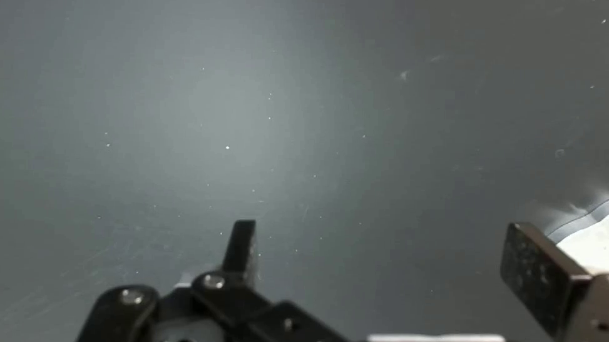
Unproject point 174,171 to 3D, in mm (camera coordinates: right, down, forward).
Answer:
(-139, 1, 490)

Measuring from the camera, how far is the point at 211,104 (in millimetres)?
456

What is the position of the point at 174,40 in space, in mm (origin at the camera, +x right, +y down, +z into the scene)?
(-119, -119, 422)

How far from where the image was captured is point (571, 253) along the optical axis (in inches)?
22.42

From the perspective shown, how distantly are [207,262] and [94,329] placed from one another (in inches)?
18.75

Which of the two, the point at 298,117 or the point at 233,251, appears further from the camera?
the point at 298,117

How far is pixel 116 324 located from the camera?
9.5 centimetres

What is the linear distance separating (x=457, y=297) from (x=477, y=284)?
32mm

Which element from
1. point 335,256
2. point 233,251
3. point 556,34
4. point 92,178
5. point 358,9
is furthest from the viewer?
point 335,256

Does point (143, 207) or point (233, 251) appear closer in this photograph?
point (233, 251)

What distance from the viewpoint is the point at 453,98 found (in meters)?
0.475

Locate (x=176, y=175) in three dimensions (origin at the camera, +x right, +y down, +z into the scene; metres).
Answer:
(-0.138, 0.005, 0.492)

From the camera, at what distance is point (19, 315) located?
576mm

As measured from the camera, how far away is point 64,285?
55.7cm

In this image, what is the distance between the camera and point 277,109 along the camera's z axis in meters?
0.465

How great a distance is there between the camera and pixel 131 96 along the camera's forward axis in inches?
17.53

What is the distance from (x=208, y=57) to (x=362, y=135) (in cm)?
17.5

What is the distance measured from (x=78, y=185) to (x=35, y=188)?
4.5cm

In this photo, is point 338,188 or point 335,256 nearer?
point 338,188

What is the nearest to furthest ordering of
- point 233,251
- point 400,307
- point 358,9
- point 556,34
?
point 233,251, point 358,9, point 556,34, point 400,307

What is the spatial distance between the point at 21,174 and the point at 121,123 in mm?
127

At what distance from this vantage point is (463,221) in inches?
21.98

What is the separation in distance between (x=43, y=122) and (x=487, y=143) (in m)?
0.460
